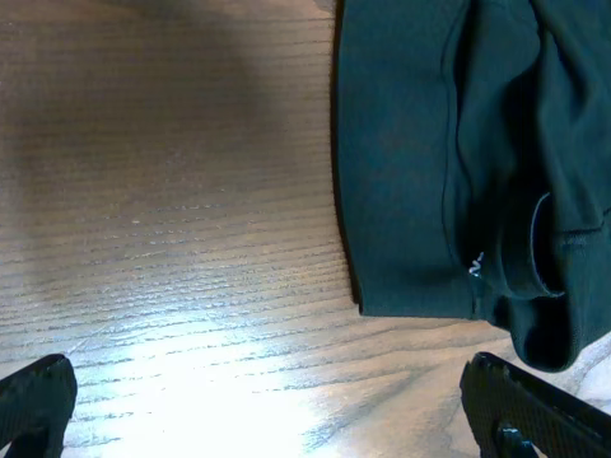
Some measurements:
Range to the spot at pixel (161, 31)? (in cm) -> 16.7 cm
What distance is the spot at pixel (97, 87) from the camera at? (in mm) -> 159 mm
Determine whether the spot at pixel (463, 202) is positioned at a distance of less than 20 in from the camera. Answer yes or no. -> yes
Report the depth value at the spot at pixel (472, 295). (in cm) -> 22.2 cm
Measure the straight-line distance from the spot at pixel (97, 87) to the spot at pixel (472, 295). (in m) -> 0.203 m
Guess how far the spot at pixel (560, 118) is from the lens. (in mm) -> 210 mm
